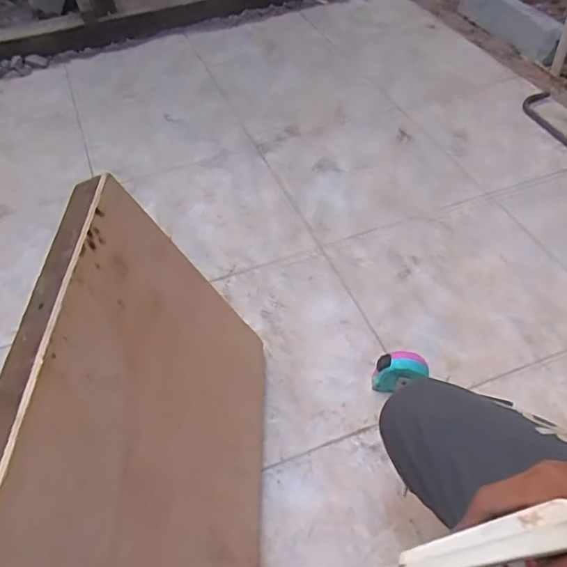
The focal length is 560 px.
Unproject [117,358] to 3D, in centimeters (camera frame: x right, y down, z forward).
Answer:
(-17.7, 8.0, 59.1)

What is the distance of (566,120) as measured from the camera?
1387mm

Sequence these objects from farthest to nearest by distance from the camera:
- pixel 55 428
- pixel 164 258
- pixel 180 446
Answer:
pixel 164 258 → pixel 180 446 → pixel 55 428

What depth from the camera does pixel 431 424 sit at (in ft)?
2.017

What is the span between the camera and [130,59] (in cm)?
173.8

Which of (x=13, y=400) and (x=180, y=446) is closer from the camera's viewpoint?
(x=13, y=400)

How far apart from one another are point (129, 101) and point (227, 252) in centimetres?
70.4

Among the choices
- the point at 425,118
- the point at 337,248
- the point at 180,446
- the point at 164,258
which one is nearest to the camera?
the point at 180,446

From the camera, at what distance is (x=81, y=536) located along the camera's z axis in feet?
1.557

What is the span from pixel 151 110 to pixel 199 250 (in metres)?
0.614

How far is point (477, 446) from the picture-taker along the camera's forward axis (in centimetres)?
57.7

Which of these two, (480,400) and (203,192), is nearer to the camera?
(480,400)

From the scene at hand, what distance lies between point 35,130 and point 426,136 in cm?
105.7

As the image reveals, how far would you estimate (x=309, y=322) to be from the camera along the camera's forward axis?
999 mm

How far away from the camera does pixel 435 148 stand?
134.8cm

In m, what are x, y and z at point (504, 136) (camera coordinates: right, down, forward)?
(0.533, -0.353, 1.339)

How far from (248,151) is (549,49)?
0.929 metres

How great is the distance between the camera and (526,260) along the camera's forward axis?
106.0 centimetres

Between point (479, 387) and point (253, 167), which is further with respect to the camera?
point (253, 167)

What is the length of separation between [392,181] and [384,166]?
72 millimetres

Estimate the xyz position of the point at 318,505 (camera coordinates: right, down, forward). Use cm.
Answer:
(4.9, 31.2, 78.0)

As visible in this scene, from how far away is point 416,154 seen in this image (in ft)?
4.409

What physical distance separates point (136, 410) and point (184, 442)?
83mm
